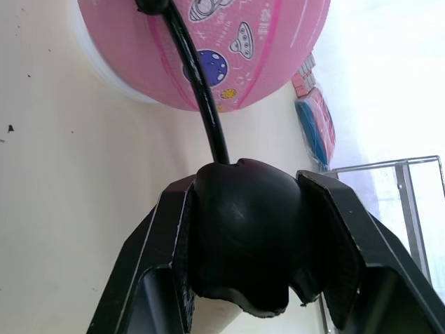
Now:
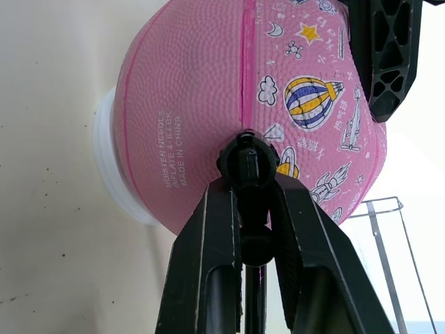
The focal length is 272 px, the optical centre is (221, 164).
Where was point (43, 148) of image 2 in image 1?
out of view
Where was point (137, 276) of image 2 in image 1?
[96, 131]
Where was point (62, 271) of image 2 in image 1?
[17, 91]
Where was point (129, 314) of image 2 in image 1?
[81, 154]
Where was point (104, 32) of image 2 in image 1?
out of view
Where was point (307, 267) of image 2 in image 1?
on the gripper
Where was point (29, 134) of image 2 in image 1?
out of view
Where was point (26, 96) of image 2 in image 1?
out of view
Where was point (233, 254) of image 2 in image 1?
on the gripper
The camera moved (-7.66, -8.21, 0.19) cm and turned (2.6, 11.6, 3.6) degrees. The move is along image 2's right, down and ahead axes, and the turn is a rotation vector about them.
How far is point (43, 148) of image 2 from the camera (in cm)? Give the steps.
In image 1: out of view, so can't triangulate
Depth ≈ 14.2 cm
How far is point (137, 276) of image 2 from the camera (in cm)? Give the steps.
In image 1: (96, 131)
Lens distortion: small
Corrected for the turn = (96, 131) rotated by (-2.6, -11.6, -3.6) degrees = (20, 151)
Shift in y = 151 - 276 = -125 px
Pixels from centre = 151 - 164 = -13 px
Depth = (focal length · move down - pixels from centre · move ahead) / shift = (272 · (-8.21) - (-13) · 0.19) / (-125) = (-2233.12 - (-2.47)) / (-125) = -2230.65 / (-125) = 17.8 cm
